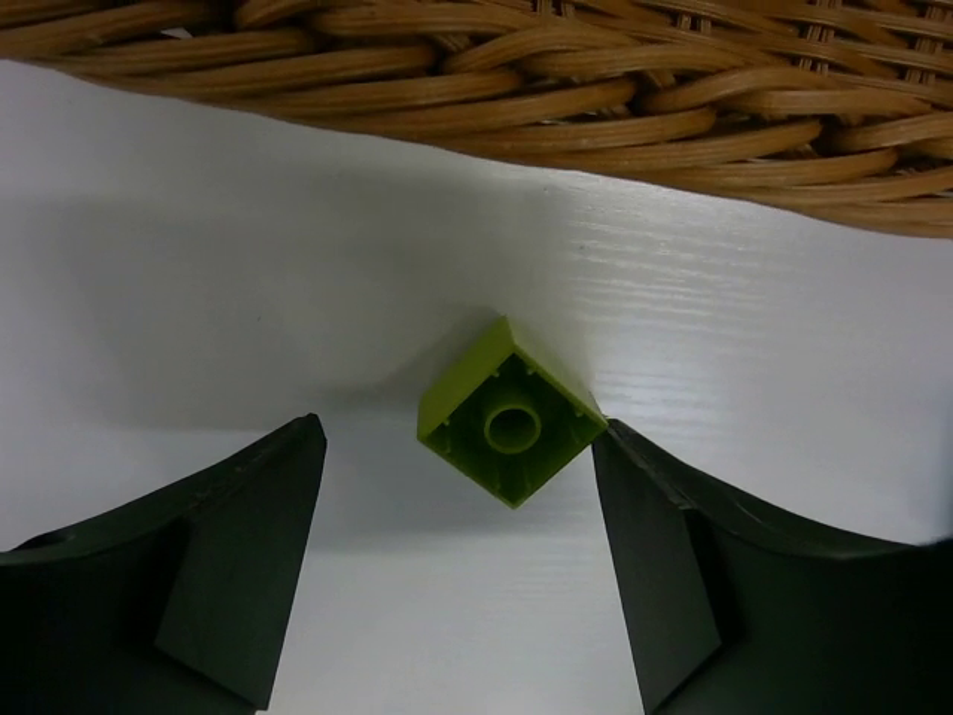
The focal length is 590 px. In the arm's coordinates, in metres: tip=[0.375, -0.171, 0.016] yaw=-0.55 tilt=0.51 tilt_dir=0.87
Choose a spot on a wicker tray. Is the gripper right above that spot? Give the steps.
Wicker tray: pixel (809, 105)
Going straight down, the gripper lands at: (455, 430)
Gap right in the image: about 0.043 m
Gap up in the image: about 0.075 m
Image right, in the arm's axes = (cos(yaw), sin(yaw)) = (cos(-0.55), sin(-0.55)) = (0.853, -0.523)
Image up, in the arm's axes = (-sin(yaw), cos(yaw)) = (0.523, 0.853)
Move = gap right * image right + gap up * image up = 0.043 * (0.853, -0.523) + 0.075 * (0.523, 0.853) = (0.076, 0.041) m
Goal = tip + move = (0.375, -0.171) + (0.076, 0.041) = (0.451, -0.130) m
Distance to move = sqrt(0.076^2 + 0.041^2) = 0.086 m
Lined up (within 0.02 m)? 0.086 >= 0.02, so no
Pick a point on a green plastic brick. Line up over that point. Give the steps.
Green plastic brick: pixel (504, 416)
Going straight down, the gripper lands at: (455, 430)
Gap right in the image: about 0.011 m
Gap up in the image: about 0.009 m
Image right, in the arm's axes = (cos(yaw), sin(yaw)) = (cos(-0.55), sin(-0.55)) = (0.853, -0.523)
Image up, in the arm's axes = (-sin(yaw), cos(yaw)) = (0.523, 0.853)
Move = gap right * image right + gap up * image up = 0.011 * (0.853, -0.523) + 0.009 * (0.523, 0.853) = (0.014, 0.002) m
Goal = tip + move = (0.375, -0.171) + (0.014, 0.002) = (0.389, -0.169) m
Distance to move = sqrt(0.014^2 + 0.002^2) = 0.014 m
Lined up before moving (within 0.02 m)? 0.014 < 0.02, so yes
